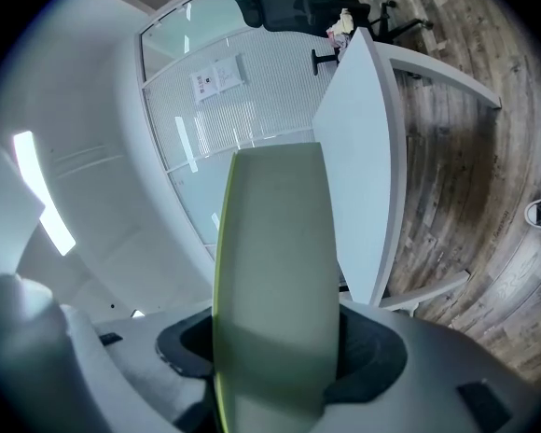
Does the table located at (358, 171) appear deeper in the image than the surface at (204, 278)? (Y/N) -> N
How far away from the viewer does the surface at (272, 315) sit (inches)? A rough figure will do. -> 3 inches
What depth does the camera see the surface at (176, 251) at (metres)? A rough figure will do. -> 1.98 metres
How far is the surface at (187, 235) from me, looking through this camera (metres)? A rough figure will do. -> 1.80 metres
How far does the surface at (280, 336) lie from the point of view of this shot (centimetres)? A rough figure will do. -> 7 centimetres
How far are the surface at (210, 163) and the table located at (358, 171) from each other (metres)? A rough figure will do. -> 1.32 metres
